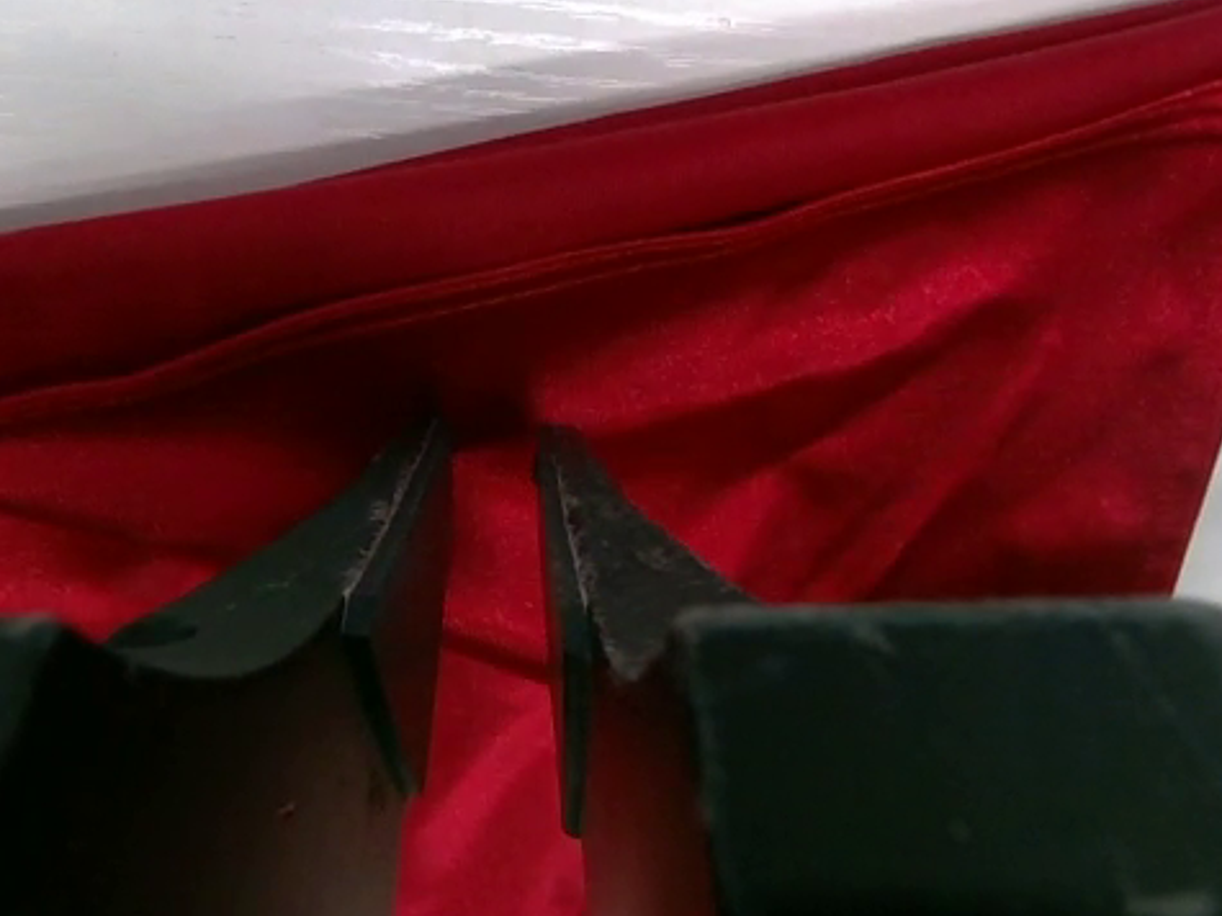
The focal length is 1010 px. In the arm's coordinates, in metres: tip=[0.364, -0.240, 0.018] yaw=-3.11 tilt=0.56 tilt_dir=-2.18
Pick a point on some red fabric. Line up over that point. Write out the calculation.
Red fabric: pixel (899, 325)
Spot straight below the gripper: (484, 425)
Error right in the image ≈ 0.072 m
Error up in the image ≈ 0.005 m
Image right, in the arm's axes = (cos(yaw), sin(yaw)) = (cos(-3.11), sin(-3.11)) = (-1.000, -0.032)
Image up, in the arm's axes = (-sin(yaw), cos(yaw)) = (0.032, -1.000)
Move = error right * image right + error up * image up = 0.072 * (-1.000, -0.032) + 0.005 * (0.032, -1.000) = (-0.072, -0.007) m
New position = tip + move = (0.364, -0.240) + (-0.072, -0.007) = (0.292, -0.247) m
Length of the move = sqrt((-0.072)^2 + (-0.007)^2) = 0.072 m
Lined up already (within 0.02 m)? 0.072 >= 0.02, so no
